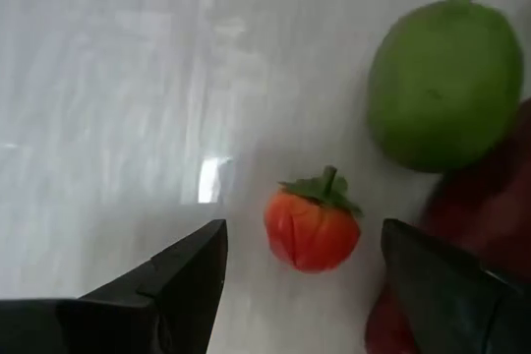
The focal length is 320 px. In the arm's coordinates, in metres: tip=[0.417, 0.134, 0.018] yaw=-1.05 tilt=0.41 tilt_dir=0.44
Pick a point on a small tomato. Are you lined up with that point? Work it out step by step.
Small tomato: at (313, 229)
Where the gripper would land: (304, 235)
Gap right in the image ≈ 0.001 m
Gap up in the image ≈ 0.003 m
Image right, in the arm's axes = (cos(yaw), sin(yaw)) = (cos(-1.05), sin(-1.05)) = (0.498, -0.867)
Image up, in the arm's axes = (-sin(yaw), cos(yaw)) = (0.867, 0.498)
Move = gap right · image right + gap up · image up = 0.001 · (0.498, -0.867) + 0.003 · (0.867, 0.498) = (0.003, 0.001) m
Goal = tip + move = (0.417, 0.134) + (0.003, 0.001) = (0.420, 0.135) m
Length of the move = √(0.003² + 0.001²) = 0.003 m
Lined up (within 0.02 m)? 0.003 < 0.02, so yes
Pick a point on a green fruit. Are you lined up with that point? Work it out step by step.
Green fruit: at (445, 84)
Where the gripper would land: (304, 235)
Gap right in the image ≈ 0.036 m
Gap up in the image ≈ 0.043 m
Image right, in the arm's axes = (cos(yaw), sin(yaw)) = (cos(-1.05), sin(-1.05)) = (0.498, -0.867)
Image up, in the arm's axes = (-sin(yaw), cos(yaw)) = (0.867, 0.498)
Move = gap right · image right + gap up · image up = 0.036 · (0.498, -0.867) + 0.043 · (0.867, 0.498) = (0.055, -0.010) m
Goal = tip + move = (0.417, 0.134) + (0.055, -0.010) = (0.472, 0.124) m
Length of the move = √(0.055² + (-0.010)²) = 0.056 m
Lined up (within 0.02 m)? 0.056 ≥ 0.02, so no
